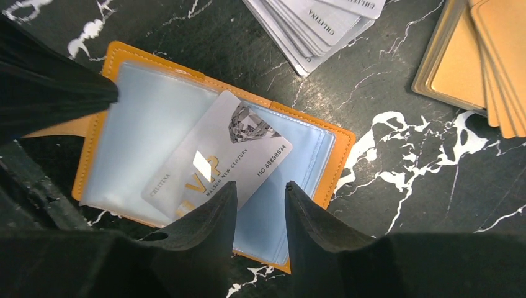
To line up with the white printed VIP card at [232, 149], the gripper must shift left.
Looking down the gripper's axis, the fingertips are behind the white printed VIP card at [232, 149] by 1in.
